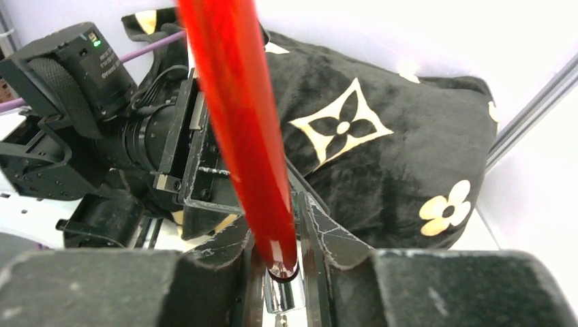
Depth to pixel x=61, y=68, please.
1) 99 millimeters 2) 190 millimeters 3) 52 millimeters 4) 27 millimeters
2
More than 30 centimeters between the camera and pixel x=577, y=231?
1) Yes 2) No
1
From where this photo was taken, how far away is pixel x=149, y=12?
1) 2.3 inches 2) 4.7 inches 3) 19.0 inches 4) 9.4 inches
3
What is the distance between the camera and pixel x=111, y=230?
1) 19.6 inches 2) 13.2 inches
2
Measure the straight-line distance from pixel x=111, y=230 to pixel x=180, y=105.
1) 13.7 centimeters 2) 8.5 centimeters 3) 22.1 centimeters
3
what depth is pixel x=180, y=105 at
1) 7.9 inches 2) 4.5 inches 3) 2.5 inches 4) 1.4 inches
1
